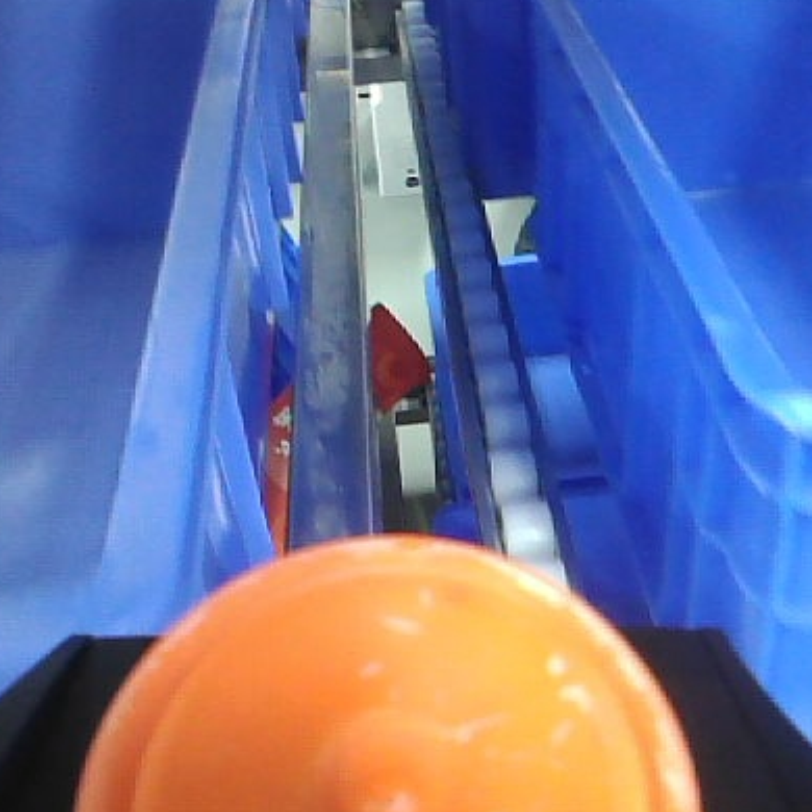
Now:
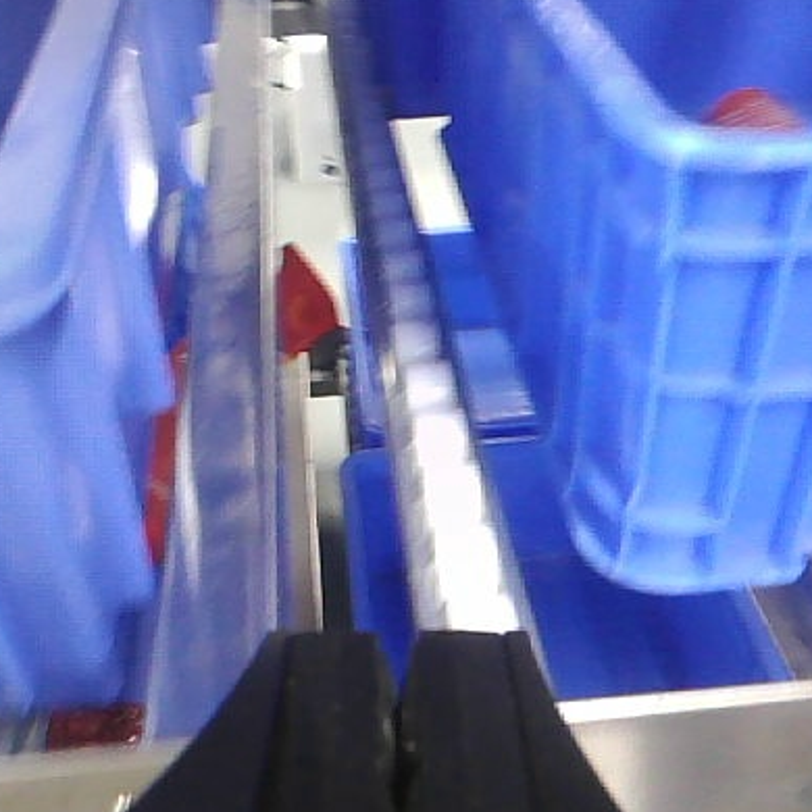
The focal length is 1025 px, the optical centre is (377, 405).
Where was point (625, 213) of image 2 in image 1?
[739, 452]
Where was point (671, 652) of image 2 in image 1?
hidden
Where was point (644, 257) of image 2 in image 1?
[759, 497]
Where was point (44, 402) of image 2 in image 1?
hidden
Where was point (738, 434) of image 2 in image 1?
out of view
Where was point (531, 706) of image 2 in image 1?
on the gripper
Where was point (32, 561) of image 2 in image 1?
out of view
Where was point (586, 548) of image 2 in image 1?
hidden
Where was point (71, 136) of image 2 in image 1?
[186, 437]
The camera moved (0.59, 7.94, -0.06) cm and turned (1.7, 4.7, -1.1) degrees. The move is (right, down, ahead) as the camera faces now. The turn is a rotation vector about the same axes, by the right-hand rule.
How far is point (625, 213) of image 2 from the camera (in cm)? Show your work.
Same point in image 1: (739, 452)
Lens distortion: small
Without the rotation = (739, 452) rotated by (-1.7, -4.7, 1.1) degrees = (646, 487)
Shift in y = 487 − 213 = 274 px
Pixels from centre = 487 − 405 = 82 px
Depth = (focal length × move down − pixels from centre × move ahead) / shift = (1025 × 7.94 − 82 × (-0.06)) / 274 = (8138.5 − (-4.92)) / 274 = 8143.42 / 274 = 29.7 cm
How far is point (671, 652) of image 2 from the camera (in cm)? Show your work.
Same point in image 1: hidden, so can't triangulate
Depth by eye ≈ 84.8 cm
